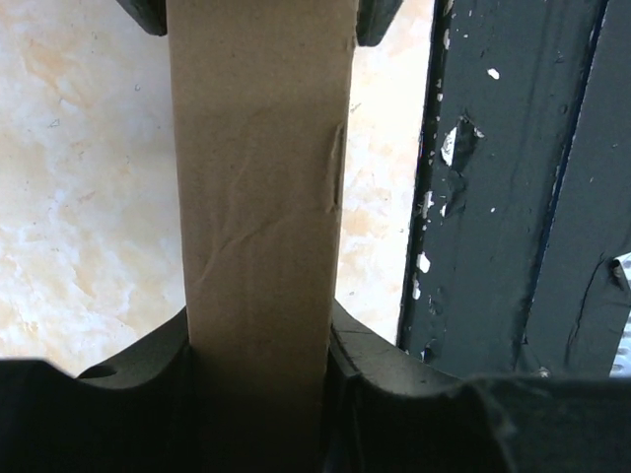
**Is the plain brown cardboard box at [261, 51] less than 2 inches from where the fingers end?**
no

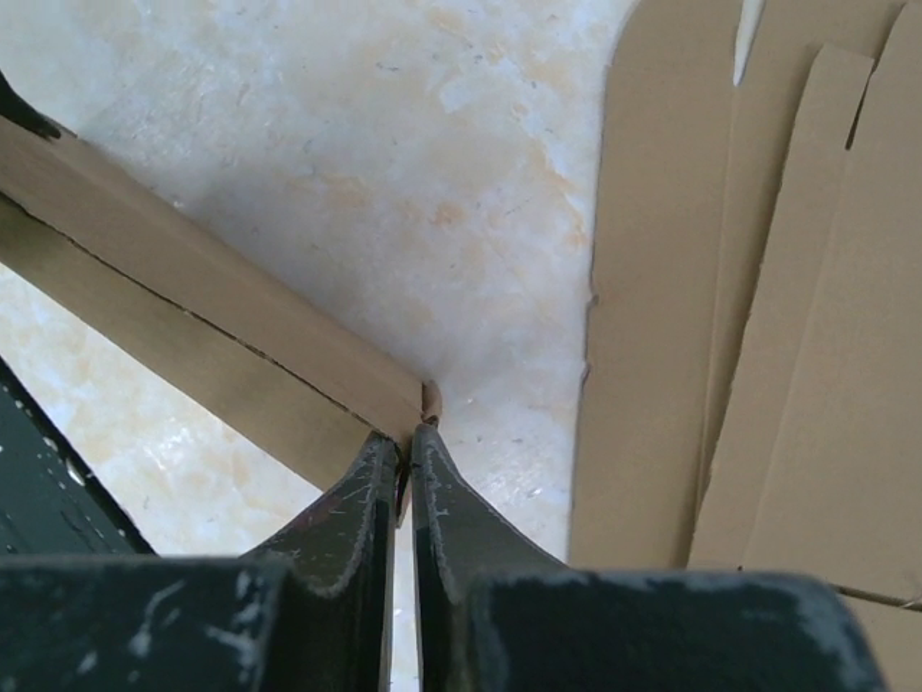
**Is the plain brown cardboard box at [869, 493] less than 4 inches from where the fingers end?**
no

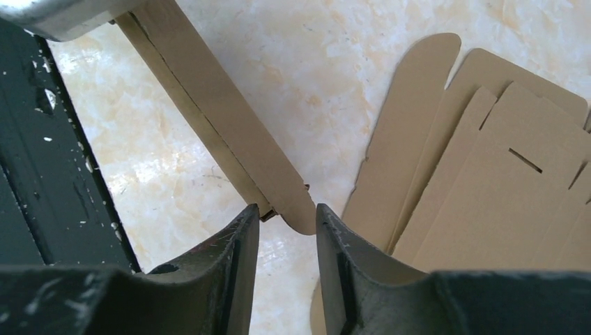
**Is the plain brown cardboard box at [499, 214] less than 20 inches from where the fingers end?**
yes

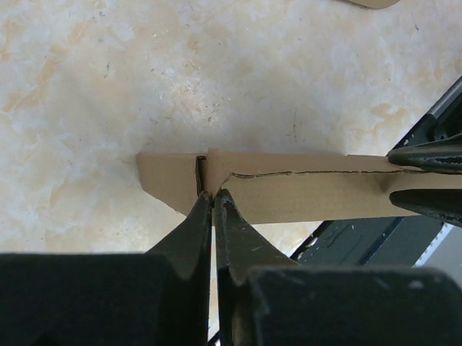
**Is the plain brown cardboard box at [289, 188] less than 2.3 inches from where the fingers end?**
yes

